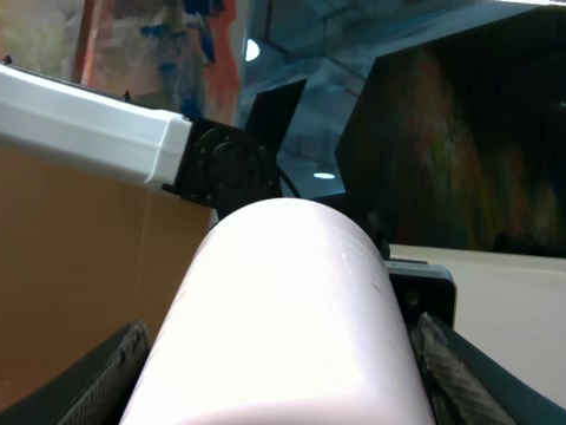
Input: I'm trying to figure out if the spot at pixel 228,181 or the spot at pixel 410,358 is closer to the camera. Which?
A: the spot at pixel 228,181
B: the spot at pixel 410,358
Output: B
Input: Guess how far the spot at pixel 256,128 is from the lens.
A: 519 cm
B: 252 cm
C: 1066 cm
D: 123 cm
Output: D
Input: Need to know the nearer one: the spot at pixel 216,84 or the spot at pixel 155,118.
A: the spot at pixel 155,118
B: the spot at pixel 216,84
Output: A
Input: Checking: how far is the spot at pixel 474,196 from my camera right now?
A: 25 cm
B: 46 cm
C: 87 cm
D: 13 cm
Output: C
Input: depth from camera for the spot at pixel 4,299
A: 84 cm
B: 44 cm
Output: A
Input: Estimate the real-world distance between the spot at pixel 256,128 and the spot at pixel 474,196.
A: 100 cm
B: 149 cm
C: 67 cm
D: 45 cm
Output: C
